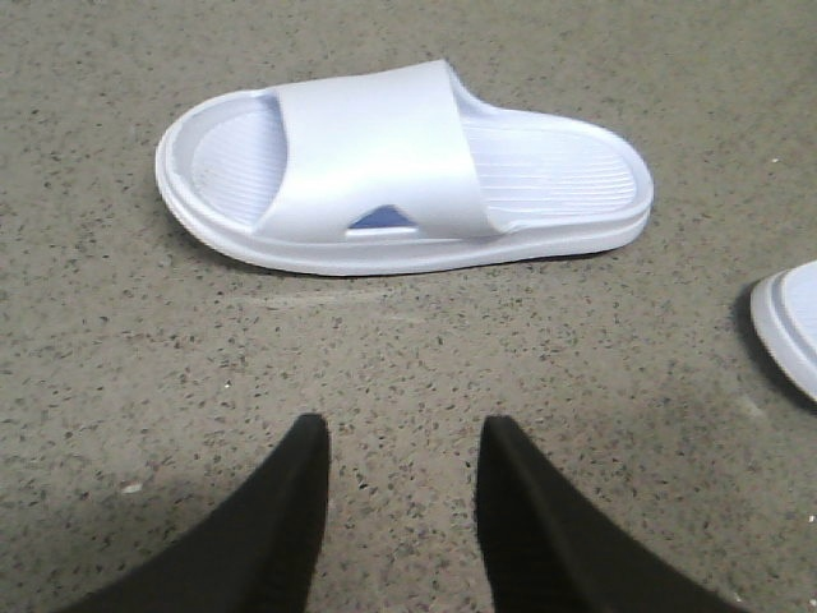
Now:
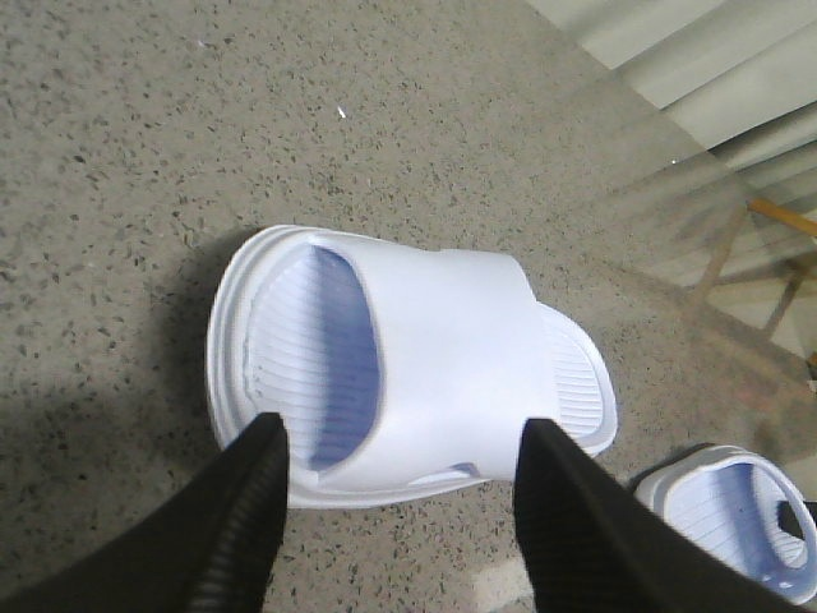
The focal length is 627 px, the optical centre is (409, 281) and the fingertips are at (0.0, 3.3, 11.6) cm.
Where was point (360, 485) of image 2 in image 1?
[295, 233]
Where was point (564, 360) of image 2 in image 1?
[576, 155]
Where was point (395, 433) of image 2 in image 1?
[302, 184]
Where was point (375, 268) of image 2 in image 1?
[291, 93]
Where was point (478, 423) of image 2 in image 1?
[386, 172]
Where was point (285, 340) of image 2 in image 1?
[238, 161]
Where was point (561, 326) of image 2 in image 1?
[571, 130]
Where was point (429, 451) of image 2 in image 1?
[342, 197]
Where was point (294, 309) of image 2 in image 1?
[248, 143]
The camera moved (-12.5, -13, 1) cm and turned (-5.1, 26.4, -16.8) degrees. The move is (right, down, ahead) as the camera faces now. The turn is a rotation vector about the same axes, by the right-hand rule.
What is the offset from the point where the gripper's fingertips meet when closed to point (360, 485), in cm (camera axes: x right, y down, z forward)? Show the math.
In image 1: (295, 233)
Lens distortion: small
Without the rotation = (295, 233) rotated by (5.1, -26.4, 16.8) degrees = (-23, 71)
Parallax in y = 71 - 485 = -414 px
Pixels from centre = 71 - 281 = -210 px
Depth = (focal length * move down - pixels from centre * move ahead) / parallax = (627 * (-13) - (-210) * 1) / (-414) = (-8151 - (-210)) / (-414) = -7941 / (-414) = 19.2 cm
Right of the camera = (x - centre x) * depth / focal length = (360 - 409) * 19.2 / 627 = -1.5 cm
Down from the camera = (y - centre y) * depth / focal length = (485 - 281) * 19.2 / 627 = 6.2 cm
Offset = (right, down, depth) - fingertips = (-1.5, 6.2, 19.2) - (0.0, 3.3, 11.6) = (-1.5, 2.9, 7.6) cm
Between the fingers? no
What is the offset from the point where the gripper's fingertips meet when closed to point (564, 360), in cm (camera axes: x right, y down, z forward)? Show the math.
In image 1: (576, 155)
Lens distortion: small
Without the rotation = (576, 155) rotated by (5.1, -26.4, 16.8) degrees = (324, 111)
Parallax in y = 111 - 360 = -249 px
Pixels from centre = 111 - 281 = -170 px
Depth = (focal length * move down - pixels from centre * move ahead) / parallax = (627 * (-13) - (-170) * 1) / (-249) = (-8151 - (-170)) / (-249) = -7981 / (-249) = 32.1 cm
Right of the camera = (x - centre x) * depth / focal length = (564 - 409) * 32.1 / 627 = 7.9 cm
Down from the camera = (y - centre y) * depth / focal length = (360 - 281) * 32.1 / 627 = 4.0 cm
Offset = (right, down, depth) - fingertips = (7.9, 4.0, 32.1) - (0.0, 3.3, 11.6) = (7.9, 0.7, 20.5) cm
Between the fingers? no
